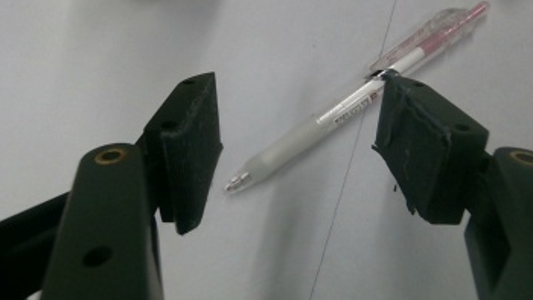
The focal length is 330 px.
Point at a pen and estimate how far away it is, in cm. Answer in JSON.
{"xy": [428, 41], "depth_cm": 15.9}
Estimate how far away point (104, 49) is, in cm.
19.1
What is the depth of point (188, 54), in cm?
18.1
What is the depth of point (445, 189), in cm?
8.3
